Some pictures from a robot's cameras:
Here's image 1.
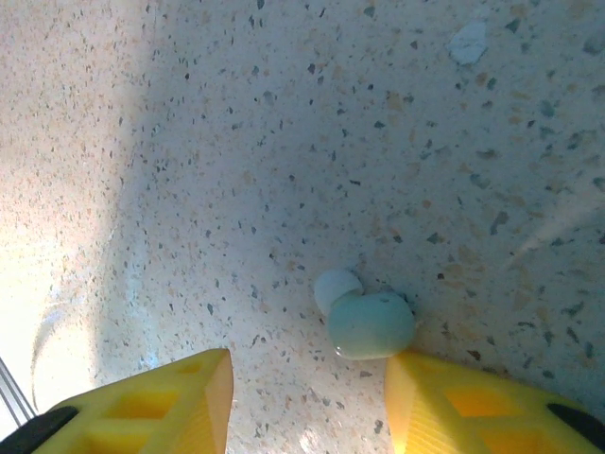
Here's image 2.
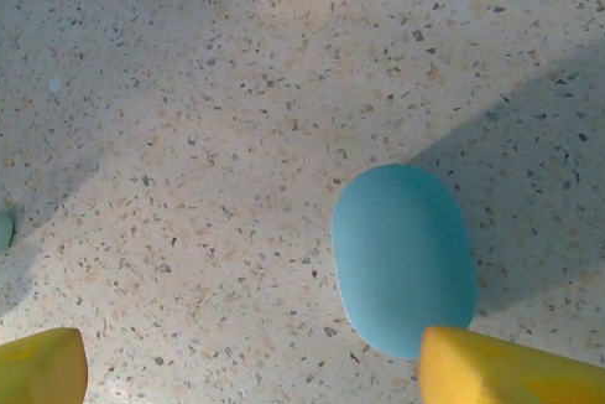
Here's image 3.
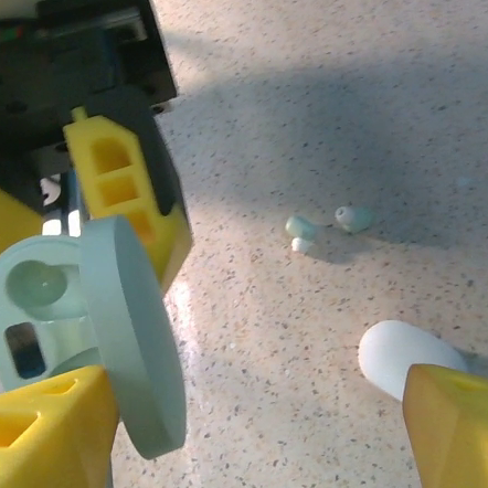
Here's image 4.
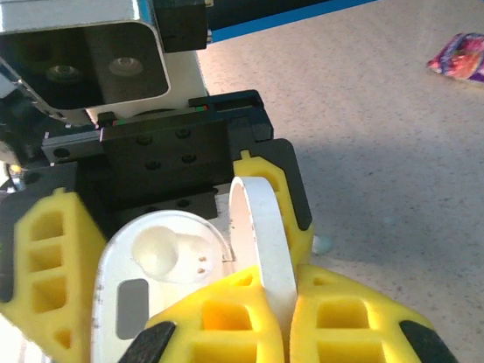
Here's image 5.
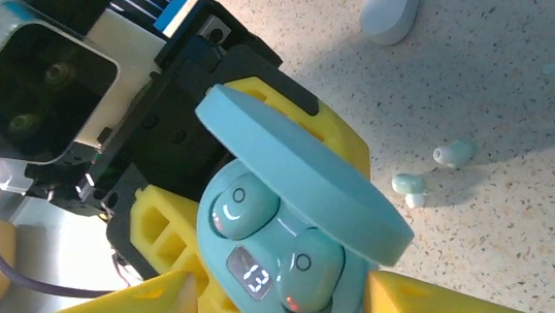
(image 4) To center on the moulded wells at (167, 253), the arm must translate left.
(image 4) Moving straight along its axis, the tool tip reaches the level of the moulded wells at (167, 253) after 1.3cm.
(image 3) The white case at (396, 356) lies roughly 16.5cm from the fingertips.
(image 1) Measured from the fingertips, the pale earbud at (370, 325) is 2.1cm away.
